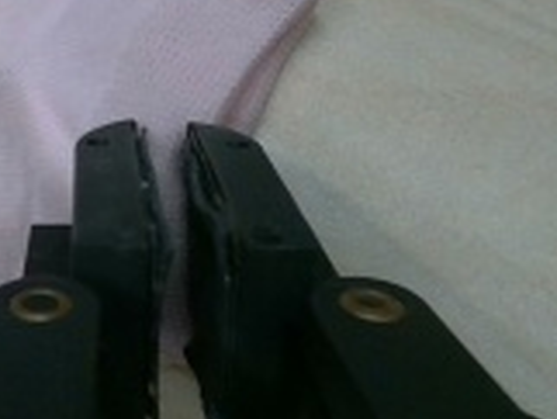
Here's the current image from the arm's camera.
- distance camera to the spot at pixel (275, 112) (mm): 116
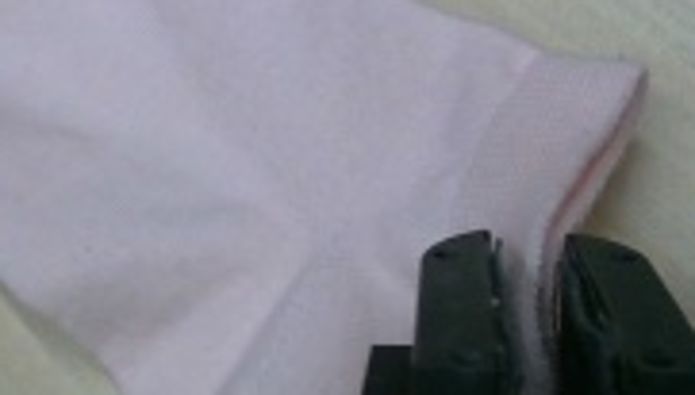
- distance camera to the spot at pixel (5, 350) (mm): 149
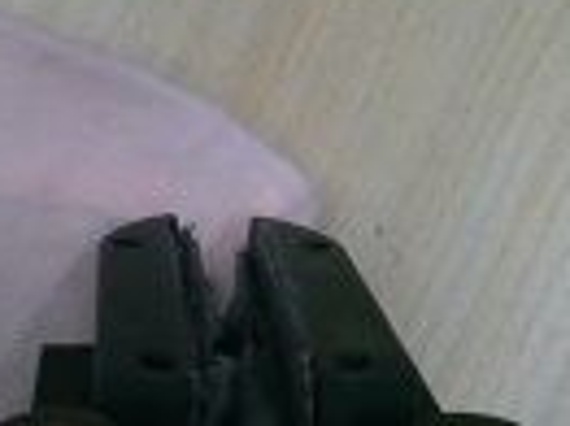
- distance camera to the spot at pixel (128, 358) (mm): 77
